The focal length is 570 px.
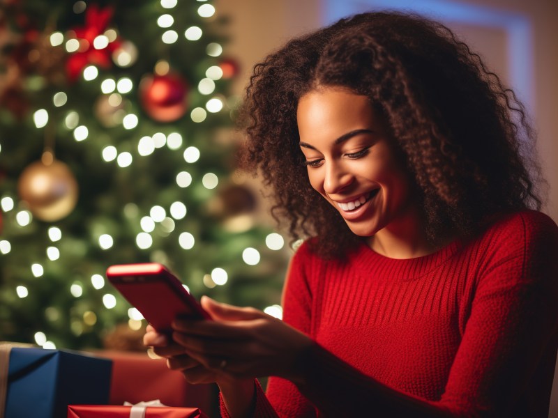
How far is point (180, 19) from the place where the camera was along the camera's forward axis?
240cm

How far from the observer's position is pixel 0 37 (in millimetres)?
2936

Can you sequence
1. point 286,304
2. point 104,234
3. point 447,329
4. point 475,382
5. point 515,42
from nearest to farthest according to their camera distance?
1. point 475,382
2. point 447,329
3. point 286,304
4. point 104,234
5. point 515,42

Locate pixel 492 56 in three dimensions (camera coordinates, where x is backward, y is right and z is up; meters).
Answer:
(-2.90, 1.08, 0.78)

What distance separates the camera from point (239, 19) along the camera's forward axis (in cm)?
300

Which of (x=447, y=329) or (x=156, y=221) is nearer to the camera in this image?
(x=447, y=329)

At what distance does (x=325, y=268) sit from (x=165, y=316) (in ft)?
1.77

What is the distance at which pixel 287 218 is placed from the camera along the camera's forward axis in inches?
50.9

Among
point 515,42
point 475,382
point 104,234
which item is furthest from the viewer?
point 515,42

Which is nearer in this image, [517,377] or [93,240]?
[517,377]

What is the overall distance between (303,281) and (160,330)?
503 mm

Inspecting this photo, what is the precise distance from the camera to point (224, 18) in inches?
97.3

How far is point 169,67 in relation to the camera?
2.42m

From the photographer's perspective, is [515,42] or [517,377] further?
[515,42]

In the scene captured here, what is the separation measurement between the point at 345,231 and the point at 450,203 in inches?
11.9

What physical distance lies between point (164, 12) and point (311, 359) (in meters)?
2.03

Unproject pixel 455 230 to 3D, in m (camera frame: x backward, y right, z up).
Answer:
(-1.00, 0.31, -0.04)

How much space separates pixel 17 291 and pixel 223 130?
3.77 ft

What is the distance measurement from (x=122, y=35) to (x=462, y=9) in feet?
5.40

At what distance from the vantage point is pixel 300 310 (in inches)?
47.0

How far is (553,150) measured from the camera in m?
2.71

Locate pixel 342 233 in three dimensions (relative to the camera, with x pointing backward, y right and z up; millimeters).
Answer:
(-1190, 132, -50)

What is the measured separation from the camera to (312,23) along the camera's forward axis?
2918 mm
